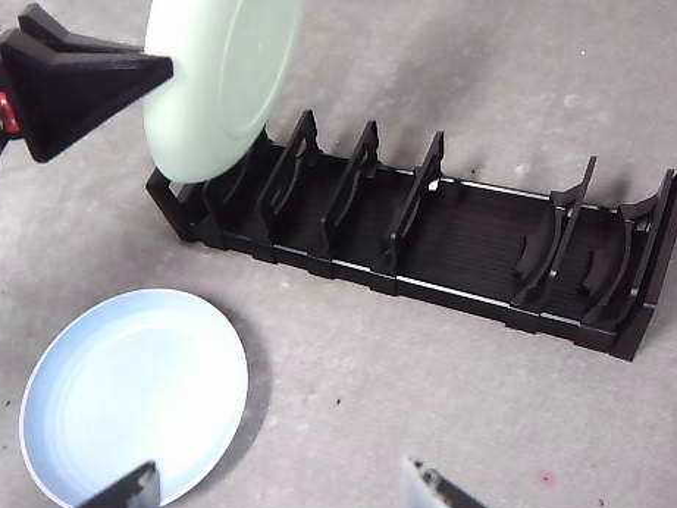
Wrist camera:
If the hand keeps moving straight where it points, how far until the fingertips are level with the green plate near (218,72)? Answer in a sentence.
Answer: The fingertips would come level with the green plate near (218,72) after a forward move of 299 millimetres.
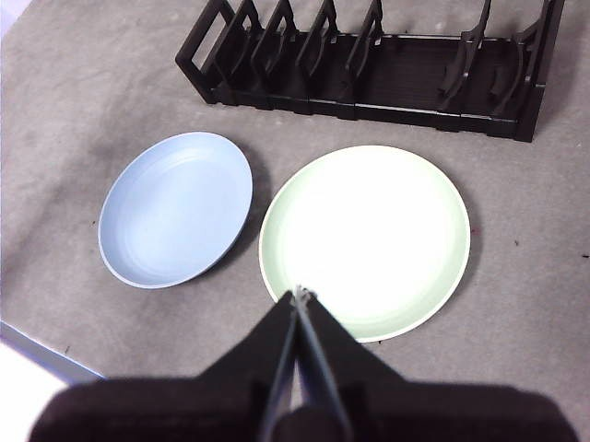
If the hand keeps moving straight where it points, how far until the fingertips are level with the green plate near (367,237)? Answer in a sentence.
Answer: The fingertips would come level with the green plate near (367,237) after a forward move of 267 millimetres.
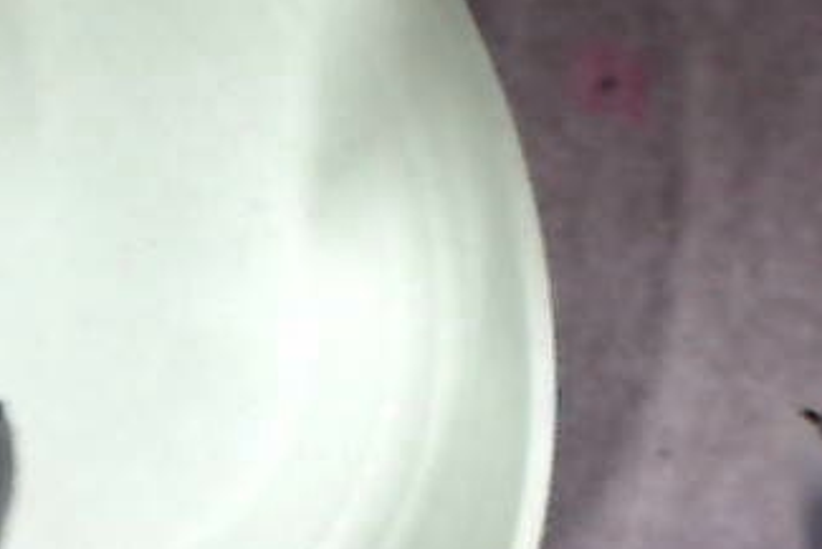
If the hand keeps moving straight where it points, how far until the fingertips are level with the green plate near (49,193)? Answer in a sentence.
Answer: The fingertips would come level with the green plate near (49,193) after a forward move of 64 millimetres.
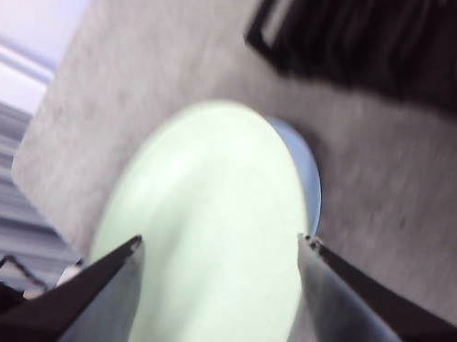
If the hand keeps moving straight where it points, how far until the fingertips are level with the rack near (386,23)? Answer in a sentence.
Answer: The fingertips would come level with the rack near (386,23) after a forward move of 334 millimetres.
